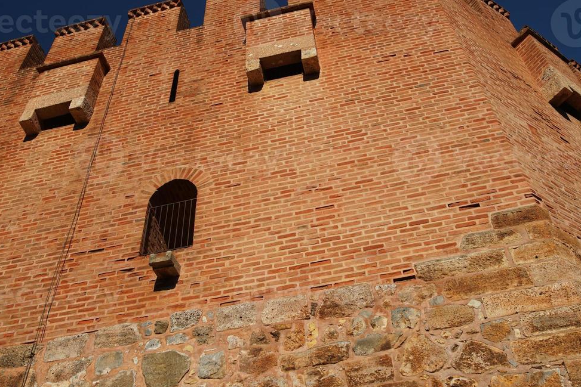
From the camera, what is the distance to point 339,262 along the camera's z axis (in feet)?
17.4

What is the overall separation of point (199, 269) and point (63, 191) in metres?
2.60

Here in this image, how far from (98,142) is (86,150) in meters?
0.20

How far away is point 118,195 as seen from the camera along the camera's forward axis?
677 centimetres

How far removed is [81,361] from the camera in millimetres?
5321

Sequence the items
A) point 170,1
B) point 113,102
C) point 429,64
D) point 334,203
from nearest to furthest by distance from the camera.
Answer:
1. point 334,203
2. point 429,64
3. point 113,102
4. point 170,1

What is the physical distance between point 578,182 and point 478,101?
162cm

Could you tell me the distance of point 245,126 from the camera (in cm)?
702

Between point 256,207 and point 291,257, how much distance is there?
34.0 inches

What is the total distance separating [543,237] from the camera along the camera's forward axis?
4.96 meters

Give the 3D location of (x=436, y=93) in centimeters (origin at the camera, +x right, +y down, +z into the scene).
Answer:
(184, -127, 651)

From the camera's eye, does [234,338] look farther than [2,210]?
No

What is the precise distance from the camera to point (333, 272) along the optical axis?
5.24 metres

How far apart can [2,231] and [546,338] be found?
20.9 ft

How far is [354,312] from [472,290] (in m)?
1.10

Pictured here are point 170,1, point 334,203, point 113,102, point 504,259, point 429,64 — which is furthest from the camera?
point 170,1

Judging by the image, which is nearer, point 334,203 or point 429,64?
point 334,203

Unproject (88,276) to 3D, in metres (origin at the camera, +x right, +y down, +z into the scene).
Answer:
(-2.30, 0.94, 6.02)

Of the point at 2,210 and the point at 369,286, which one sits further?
the point at 2,210

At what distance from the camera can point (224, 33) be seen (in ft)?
28.9

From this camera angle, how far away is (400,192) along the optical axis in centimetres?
563

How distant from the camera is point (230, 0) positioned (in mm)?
9416

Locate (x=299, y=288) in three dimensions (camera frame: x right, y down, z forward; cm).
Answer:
(9, 95, 523)
